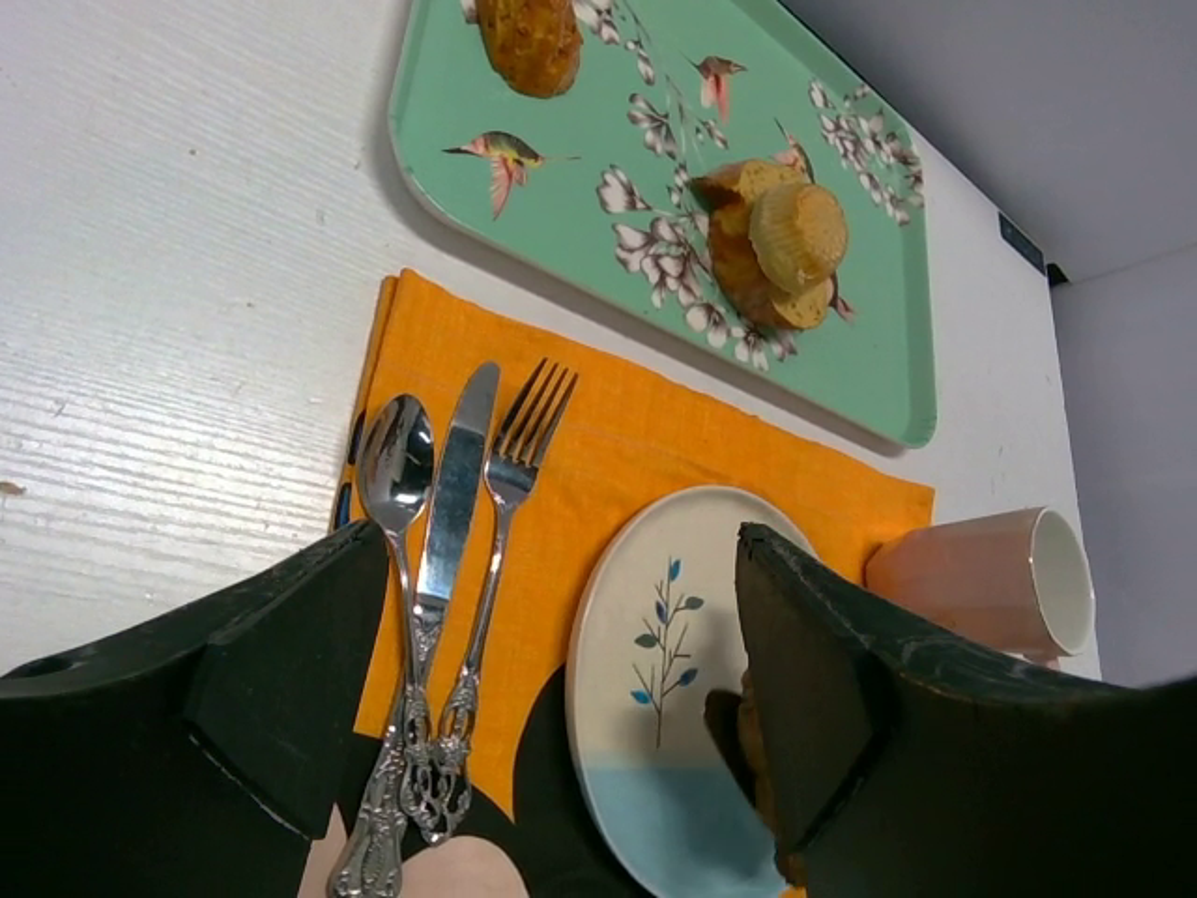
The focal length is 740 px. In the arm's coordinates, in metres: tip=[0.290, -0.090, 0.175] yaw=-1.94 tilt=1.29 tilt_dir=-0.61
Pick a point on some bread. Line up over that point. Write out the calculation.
Bread: at (530, 36)
Going straight down, the gripper lands at: (298, 606)
Gap right in the picture ≈ 0.066 m
Gap up in the picture ≈ 0.282 m
Picture right, in the arm's axes = (cos(yaw), sin(yaw)) = (cos(-1.94), sin(-1.94)) = (-0.361, -0.933)
Picture up, in the arm's axes = (-sin(yaw), cos(yaw)) = (0.933, -0.361)
Move = gap right × picture right + gap up × picture up = 0.066 × (-0.361, -0.933) + 0.282 × (0.933, -0.361) = (0.239, -0.163) m
New position = tip + move = (0.290, -0.090) + (0.239, -0.163) = (0.529, -0.253) m
Length of the move = √(0.239² + (-0.163)²) = 0.289 m
Lined up already (within 0.02 m)? 0.289 ≥ 0.02, so no
